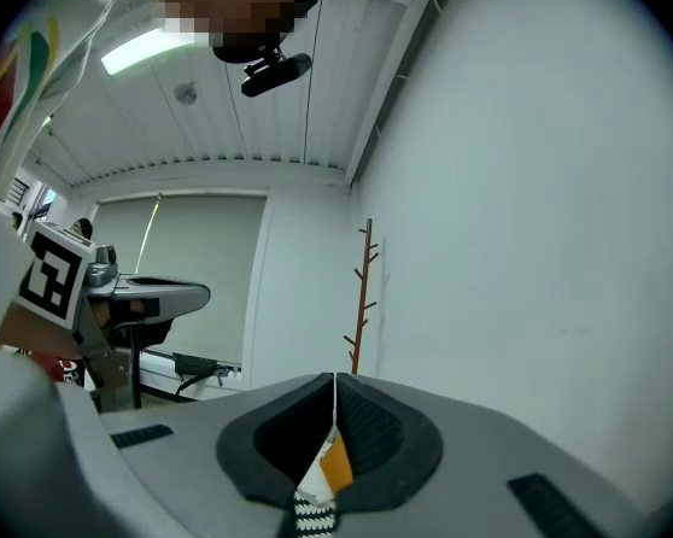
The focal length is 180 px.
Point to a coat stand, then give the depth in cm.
(363, 288), 113cm
